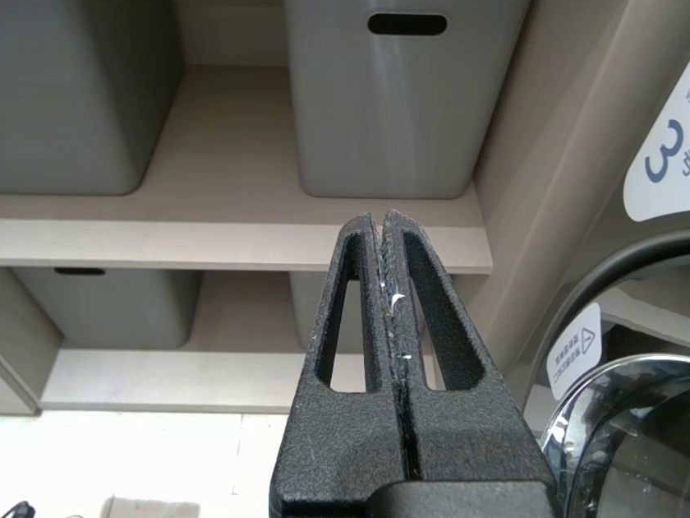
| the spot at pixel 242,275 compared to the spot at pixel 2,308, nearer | The spot at pixel 2,308 |
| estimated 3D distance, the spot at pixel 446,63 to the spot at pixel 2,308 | 74.6 centimetres |
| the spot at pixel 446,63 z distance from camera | 55.9 centimetres |
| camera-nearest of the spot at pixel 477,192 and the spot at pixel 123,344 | The spot at pixel 477,192 |
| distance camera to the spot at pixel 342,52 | 55.0 centimetres |
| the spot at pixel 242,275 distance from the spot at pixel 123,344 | 27.4 centimetres |
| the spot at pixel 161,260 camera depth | 66.0 centimetres |
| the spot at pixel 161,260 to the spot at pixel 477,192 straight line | 42.4 centimetres |
